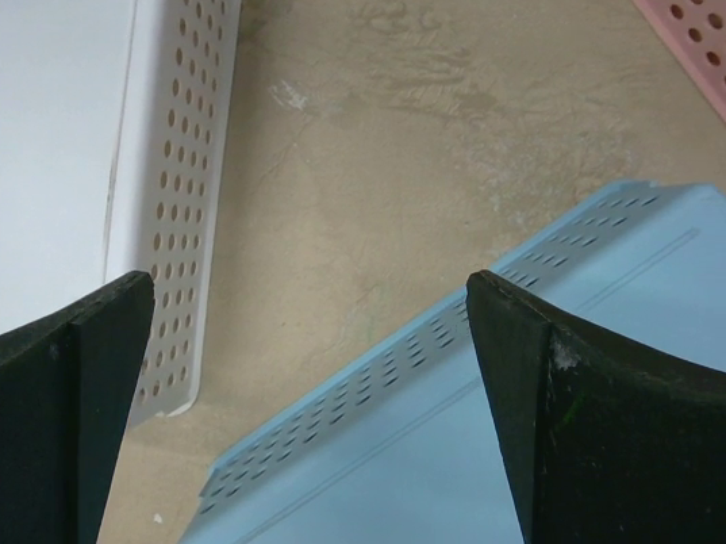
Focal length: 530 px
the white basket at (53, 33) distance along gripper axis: 14 centimeters
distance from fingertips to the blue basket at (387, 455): 10 centimeters
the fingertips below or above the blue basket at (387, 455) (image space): above
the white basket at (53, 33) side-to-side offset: left 12 centimeters
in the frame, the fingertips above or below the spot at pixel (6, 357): above
